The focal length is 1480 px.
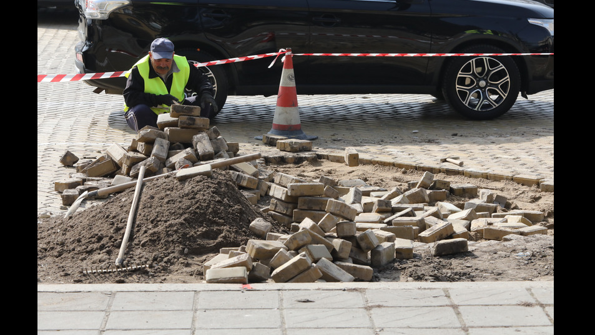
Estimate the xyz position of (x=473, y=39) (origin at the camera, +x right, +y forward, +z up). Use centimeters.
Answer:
(221, 1853, 161)

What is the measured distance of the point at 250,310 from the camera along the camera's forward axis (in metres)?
7.45

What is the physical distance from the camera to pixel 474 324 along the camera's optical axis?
721cm

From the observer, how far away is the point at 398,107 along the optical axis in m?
21.8

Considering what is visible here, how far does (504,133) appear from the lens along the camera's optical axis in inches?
704

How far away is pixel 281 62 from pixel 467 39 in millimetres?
2394

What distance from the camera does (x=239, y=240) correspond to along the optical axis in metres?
9.62

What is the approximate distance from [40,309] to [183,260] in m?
1.79

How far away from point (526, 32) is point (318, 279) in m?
10.7

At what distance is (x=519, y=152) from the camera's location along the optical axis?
52.2 ft

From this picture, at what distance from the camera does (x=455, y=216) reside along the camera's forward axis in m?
11.7

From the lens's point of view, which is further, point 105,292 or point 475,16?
point 475,16

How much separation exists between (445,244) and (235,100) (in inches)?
514

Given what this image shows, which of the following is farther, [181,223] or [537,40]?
[537,40]

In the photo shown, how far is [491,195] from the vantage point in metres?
12.4

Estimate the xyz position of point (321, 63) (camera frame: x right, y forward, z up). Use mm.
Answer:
(301, 18218, 1283)

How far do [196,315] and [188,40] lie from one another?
35.2 ft

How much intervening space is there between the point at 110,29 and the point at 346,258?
8.92 metres

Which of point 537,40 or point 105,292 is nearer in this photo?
point 105,292

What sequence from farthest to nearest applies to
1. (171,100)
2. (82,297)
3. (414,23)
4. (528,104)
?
(528,104)
(414,23)
(171,100)
(82,297)

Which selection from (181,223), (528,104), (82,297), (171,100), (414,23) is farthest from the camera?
(528,104)

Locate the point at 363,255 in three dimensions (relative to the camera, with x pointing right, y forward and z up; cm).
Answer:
(42, 946, -57)

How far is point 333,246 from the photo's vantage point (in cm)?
923
